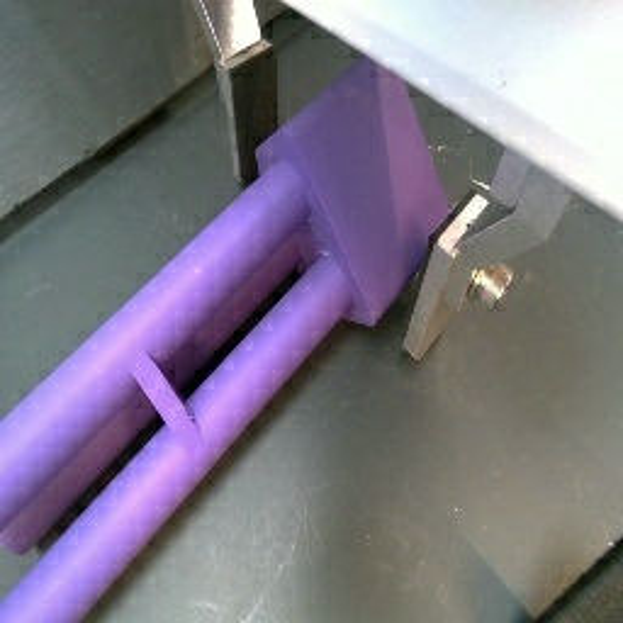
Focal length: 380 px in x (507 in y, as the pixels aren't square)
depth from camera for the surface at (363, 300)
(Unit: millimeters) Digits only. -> 117
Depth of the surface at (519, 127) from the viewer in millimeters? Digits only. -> 63
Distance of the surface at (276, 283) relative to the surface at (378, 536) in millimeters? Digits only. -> 70
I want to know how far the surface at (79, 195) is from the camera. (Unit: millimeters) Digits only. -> 173
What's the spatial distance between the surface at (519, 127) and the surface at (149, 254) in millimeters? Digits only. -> 138
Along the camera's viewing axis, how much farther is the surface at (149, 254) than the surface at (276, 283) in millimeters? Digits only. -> 22
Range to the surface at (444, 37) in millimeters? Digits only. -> 67
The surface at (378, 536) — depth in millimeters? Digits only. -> 113
